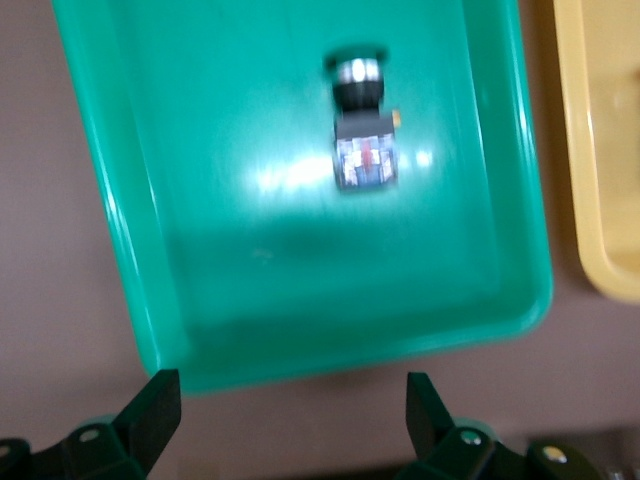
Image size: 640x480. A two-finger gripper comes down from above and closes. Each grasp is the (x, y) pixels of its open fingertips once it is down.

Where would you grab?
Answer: [[315, 118], [410, 117]]

